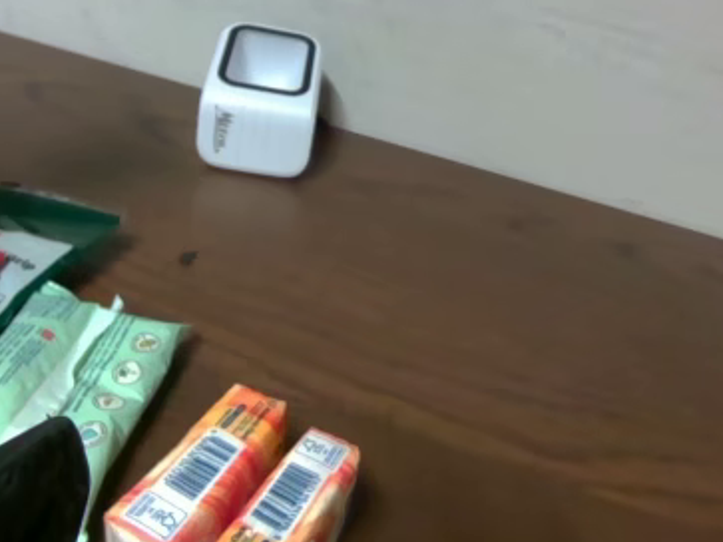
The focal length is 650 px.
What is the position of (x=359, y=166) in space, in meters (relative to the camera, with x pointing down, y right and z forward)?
(-0.092, -0.001, 0.567)

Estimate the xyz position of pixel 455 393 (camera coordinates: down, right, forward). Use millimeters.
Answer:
(67, 52, 355)

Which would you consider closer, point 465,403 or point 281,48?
point 465,403

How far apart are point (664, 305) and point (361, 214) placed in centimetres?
23.7

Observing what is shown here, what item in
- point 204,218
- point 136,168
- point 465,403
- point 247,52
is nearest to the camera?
point 465,403

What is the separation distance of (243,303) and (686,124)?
409 millimetres

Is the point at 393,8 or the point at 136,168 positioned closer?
the point at 136,168

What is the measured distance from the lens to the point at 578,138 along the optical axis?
1.870ft

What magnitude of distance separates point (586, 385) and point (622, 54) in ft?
0.99

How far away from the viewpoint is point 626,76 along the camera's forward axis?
1.745 feet

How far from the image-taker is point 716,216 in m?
0.57

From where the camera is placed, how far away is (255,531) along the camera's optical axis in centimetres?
21.2

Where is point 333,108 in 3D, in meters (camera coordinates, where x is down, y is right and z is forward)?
(-0.157, -0.026, 0.621)

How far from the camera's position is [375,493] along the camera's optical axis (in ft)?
0.97

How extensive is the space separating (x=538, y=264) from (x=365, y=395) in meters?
0.21

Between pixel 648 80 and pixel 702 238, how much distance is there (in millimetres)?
155

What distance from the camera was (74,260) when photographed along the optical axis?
14.21 inches

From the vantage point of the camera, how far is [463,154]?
60.8 cm

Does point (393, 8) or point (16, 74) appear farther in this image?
point (16, 74)

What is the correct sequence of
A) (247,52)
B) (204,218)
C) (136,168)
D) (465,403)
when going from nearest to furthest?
(465,403) < (204,218) < (136,168) < (247,52)

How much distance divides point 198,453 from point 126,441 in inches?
3.15

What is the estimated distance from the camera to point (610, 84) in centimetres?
53.9

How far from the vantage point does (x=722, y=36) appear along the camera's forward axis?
1.631ft
